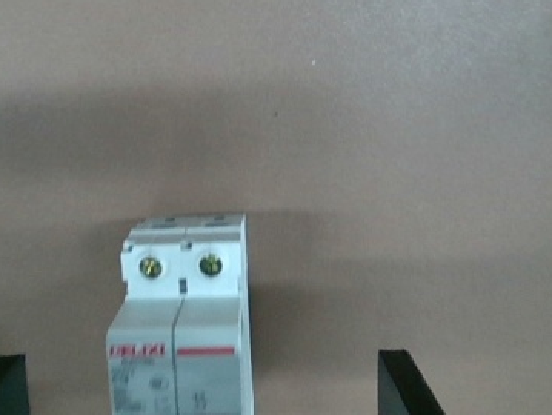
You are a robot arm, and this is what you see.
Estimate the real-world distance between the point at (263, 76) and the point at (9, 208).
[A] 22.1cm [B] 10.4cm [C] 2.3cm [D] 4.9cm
B
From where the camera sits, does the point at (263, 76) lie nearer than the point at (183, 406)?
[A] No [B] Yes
A
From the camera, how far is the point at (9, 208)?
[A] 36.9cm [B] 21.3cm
B
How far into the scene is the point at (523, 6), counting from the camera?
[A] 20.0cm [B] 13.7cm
A
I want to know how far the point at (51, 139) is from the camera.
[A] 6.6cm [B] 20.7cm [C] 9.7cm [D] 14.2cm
B
